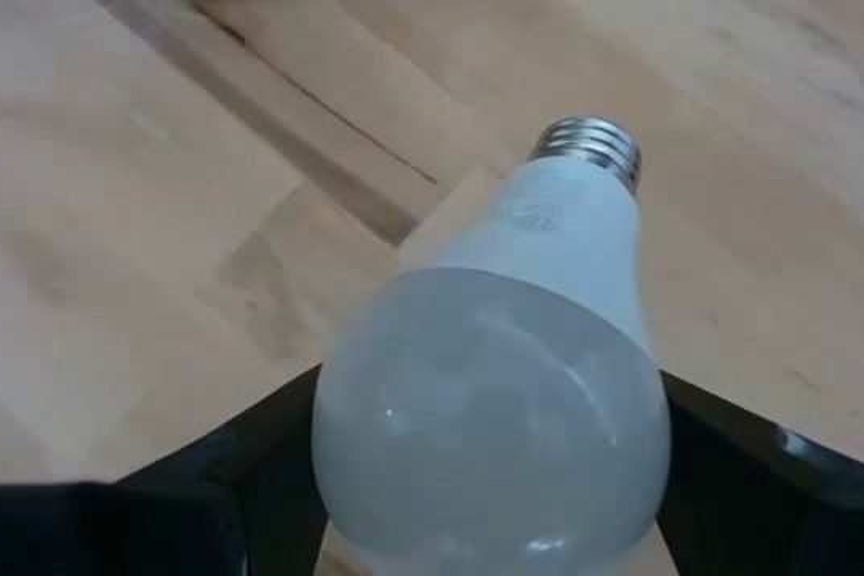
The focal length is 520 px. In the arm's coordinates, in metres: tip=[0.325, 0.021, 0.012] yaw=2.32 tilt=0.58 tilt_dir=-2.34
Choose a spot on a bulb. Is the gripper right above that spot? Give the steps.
Bulb: pixel (492, 432)
Where the gripper would land: (489, 377)
Offset right in the picture ≈ -0.002 m
Offset up in the picture ≈ -0.010 m
Picture right, in the arm's axes = (cos(yaw), sin(yaw)) = (cos(2.32), sin(2.32)) = (-0.681, 0.732)
Picture up, in the arm's axes = (-sin(yaw), cos(yaw)) = (-0.732, -0.681)
Move = offset right × picture right + offset up × picture up = -0.002 × (-0.681, 0.732) + (-0.010) × (-0.732, -0.681) = (0.009, 0.005) m
Target = tip + move = (0.325, 0.021) + (0.009, 0.005) = (0.334, 0.026) m
Distance to move = √(0.009² + 0.005²) = 0.010 m
Lined up (within 0.02 m)? 0.010 < 0.02, so yes
